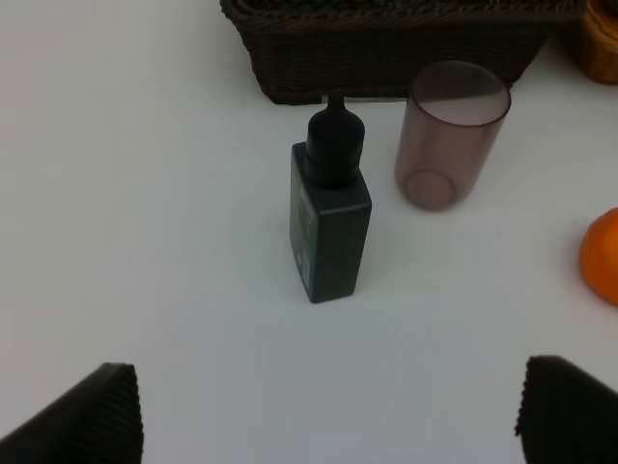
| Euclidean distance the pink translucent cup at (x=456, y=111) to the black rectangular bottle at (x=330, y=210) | 5.6 in. |
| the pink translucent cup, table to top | 4.1 in. |
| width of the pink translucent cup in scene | 2.5 in. |
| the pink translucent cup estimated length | 4.4 in. |
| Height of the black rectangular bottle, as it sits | 5.4 in. |
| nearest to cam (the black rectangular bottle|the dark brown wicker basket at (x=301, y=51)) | The black rectangular bottle. |
